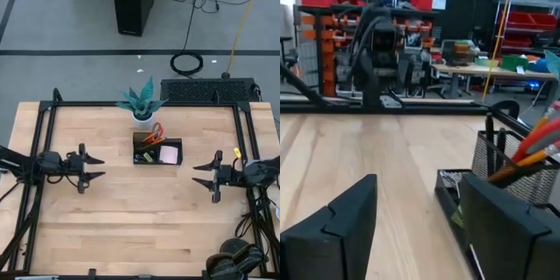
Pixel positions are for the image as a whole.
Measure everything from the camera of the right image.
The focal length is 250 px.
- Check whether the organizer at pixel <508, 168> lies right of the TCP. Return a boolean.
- True
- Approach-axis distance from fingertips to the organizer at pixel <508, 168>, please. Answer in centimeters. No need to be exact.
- 15 centimeters.
